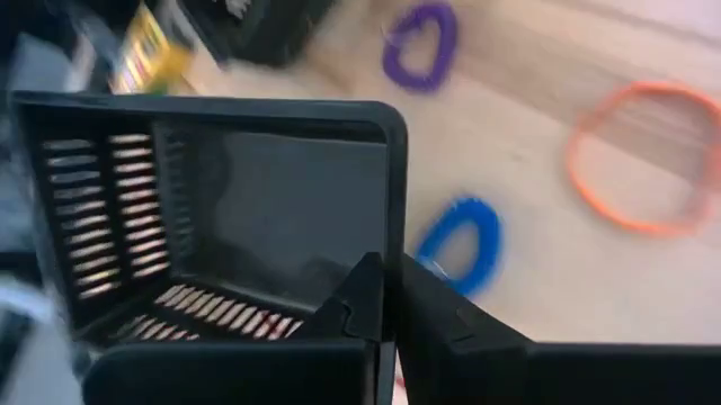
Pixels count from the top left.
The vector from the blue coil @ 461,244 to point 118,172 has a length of 16 centimetres.
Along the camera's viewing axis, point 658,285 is 15 centimetres out.
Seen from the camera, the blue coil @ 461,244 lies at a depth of 19 centimetres.
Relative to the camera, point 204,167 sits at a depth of 16 centimetres.
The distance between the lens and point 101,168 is 15 centimetres.
